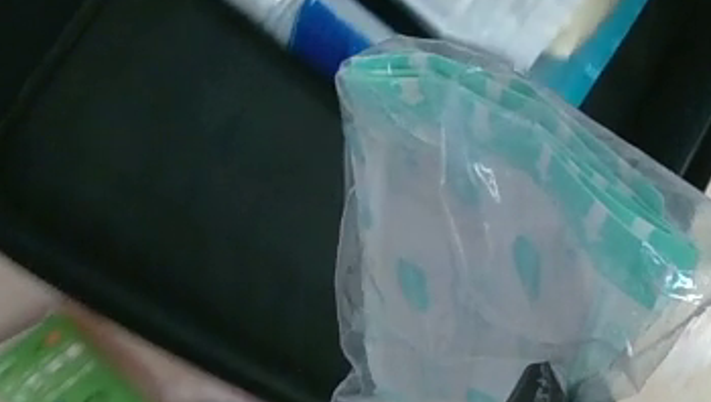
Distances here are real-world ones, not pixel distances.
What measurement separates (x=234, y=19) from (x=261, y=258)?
9.4cm

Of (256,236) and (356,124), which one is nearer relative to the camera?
(356,124)

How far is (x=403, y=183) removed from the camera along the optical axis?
5.48 inches

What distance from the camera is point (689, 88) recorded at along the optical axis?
0.347 m

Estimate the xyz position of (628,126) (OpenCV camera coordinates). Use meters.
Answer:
(0.121, -0.034, 0.381)

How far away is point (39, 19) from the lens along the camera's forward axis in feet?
1.081

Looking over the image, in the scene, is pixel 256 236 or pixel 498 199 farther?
pixel 256 236

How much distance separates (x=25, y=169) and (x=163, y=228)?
0.165ft

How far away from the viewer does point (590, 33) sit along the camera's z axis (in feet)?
1.163

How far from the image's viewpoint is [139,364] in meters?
0.353

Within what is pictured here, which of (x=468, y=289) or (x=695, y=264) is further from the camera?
(x=468, y=289)

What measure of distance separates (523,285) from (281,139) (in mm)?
243

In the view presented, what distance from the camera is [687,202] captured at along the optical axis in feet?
0.397

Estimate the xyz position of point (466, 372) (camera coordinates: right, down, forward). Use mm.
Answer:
(18, 27, 139)

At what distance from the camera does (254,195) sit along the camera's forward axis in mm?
360

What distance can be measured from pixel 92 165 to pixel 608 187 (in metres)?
0.267

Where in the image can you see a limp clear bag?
(510, 252)

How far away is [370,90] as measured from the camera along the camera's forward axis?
140mm
